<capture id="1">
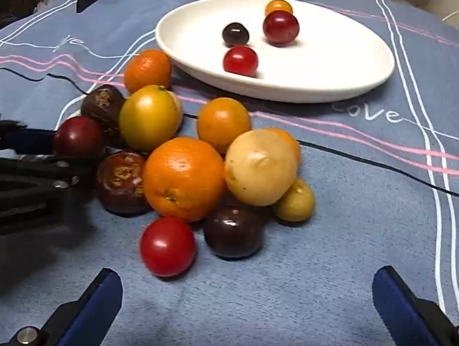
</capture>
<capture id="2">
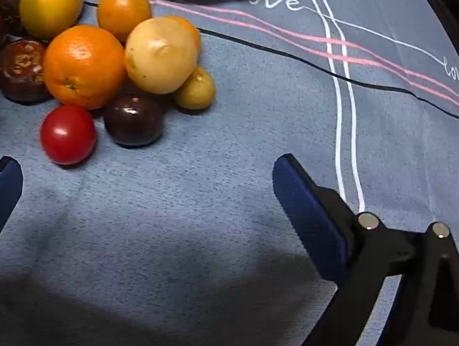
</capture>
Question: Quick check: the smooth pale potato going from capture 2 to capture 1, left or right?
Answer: right

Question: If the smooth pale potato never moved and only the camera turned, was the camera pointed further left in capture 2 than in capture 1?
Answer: no

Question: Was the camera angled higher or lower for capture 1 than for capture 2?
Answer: higher

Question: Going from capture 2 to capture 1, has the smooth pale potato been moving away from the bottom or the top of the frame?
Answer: the top

